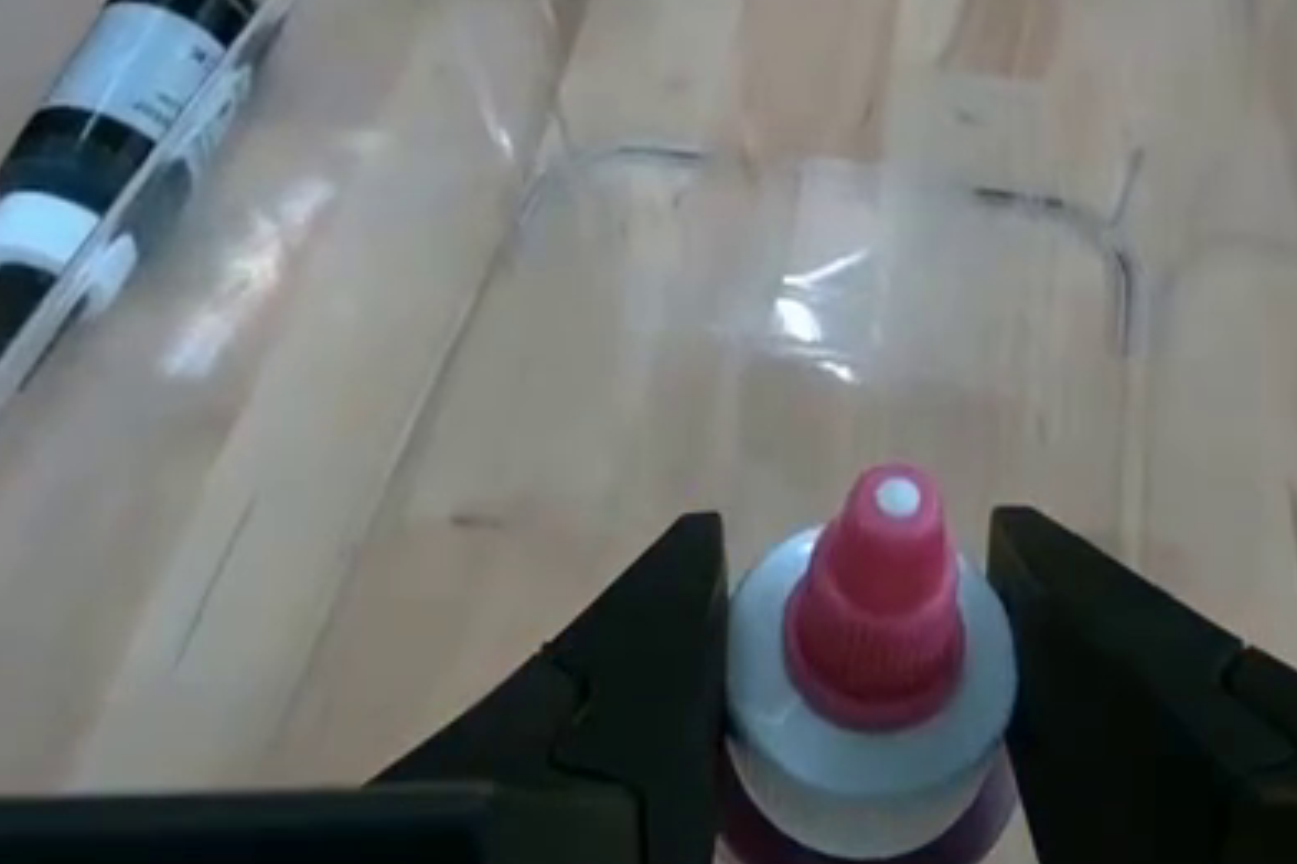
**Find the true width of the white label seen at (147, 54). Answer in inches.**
That'd be about 1.0 in.

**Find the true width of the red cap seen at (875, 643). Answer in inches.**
That'd be about 0.5 in.

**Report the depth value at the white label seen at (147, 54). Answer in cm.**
It's about 25.4 cm away.

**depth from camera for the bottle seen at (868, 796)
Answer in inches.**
That's 3.3 in.

